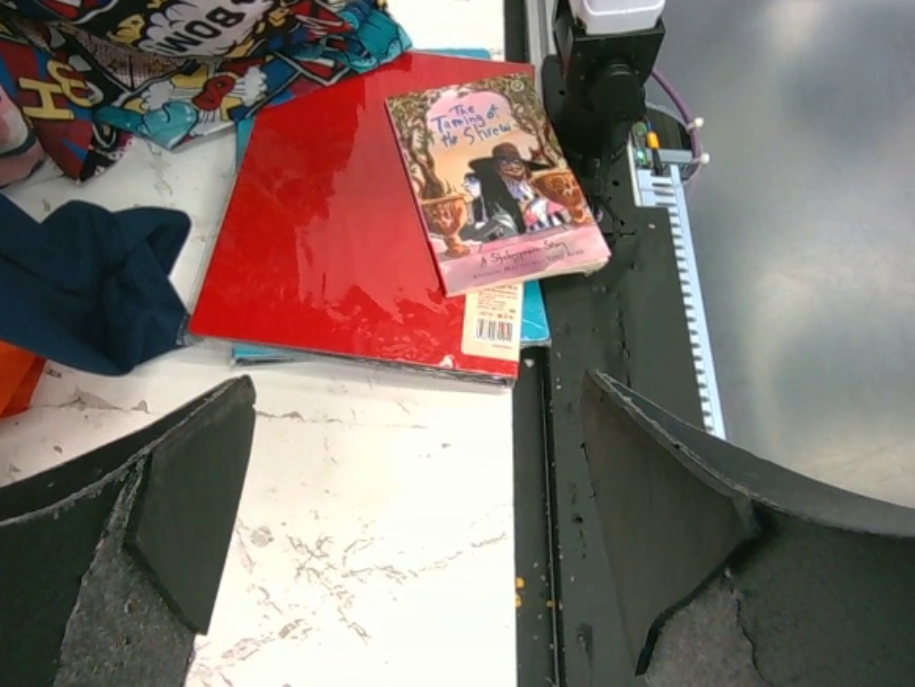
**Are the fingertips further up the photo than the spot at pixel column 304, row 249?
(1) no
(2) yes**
1

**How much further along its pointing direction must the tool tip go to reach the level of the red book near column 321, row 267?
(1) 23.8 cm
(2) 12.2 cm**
1

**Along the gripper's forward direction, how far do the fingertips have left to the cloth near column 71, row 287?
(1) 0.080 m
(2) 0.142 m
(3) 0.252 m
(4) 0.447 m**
2

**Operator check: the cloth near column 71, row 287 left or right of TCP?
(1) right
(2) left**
2

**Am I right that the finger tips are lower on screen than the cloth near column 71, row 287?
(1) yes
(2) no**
1

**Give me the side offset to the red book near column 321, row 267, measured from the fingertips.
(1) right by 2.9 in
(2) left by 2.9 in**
2

